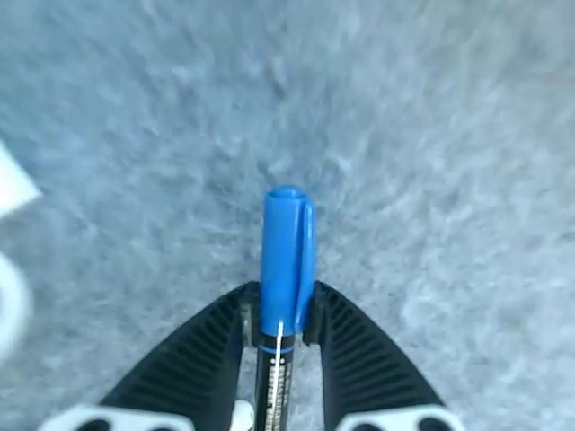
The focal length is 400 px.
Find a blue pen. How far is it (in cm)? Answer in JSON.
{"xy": [288, 247], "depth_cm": 11.5}
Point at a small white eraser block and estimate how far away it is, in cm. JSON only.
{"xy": [19, 190], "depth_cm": 12.0}
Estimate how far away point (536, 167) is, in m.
0.129
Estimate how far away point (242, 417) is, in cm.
15.3
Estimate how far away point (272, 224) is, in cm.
11.4
